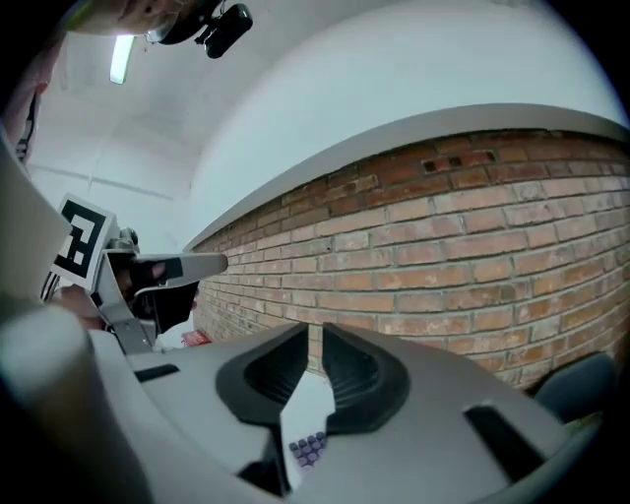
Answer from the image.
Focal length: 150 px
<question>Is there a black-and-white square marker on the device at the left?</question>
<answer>Yes, a black-and-white square marker is attached to it.</answer>
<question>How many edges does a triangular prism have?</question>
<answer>A triangular prism has nine edges.</answer>
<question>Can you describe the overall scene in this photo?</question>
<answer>A wide-angle camera looks past a pale gripper with black fingertips toward a brick wall with a white upper section. To the left is another device carrying a black-and-white square marker, and part of a person shows at the top left. A cluster of small purple objects is visible below the fingertips.</answer>
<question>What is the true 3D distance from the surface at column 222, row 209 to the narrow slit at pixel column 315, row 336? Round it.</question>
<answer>74 centimeters</answer>
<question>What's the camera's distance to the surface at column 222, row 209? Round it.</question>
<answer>70 centimeters</answer>
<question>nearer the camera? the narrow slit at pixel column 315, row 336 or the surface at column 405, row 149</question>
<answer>The surface at column 405, row 149</answer>
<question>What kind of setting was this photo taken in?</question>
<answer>An indoor room</answer>
